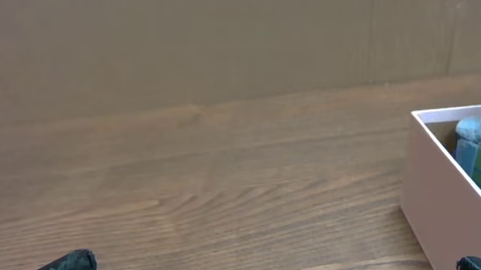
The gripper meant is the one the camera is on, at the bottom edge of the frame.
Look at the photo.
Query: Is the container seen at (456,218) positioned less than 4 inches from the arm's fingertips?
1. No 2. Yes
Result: 1. No
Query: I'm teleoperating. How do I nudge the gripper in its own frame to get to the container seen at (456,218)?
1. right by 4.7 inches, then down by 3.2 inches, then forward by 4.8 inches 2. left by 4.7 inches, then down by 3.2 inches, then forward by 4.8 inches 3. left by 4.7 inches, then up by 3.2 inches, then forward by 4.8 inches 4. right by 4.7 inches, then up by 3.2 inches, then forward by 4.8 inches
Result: 1. right by 4.7 inches, then down by 3.2 inches, then forward by 4.8 inches
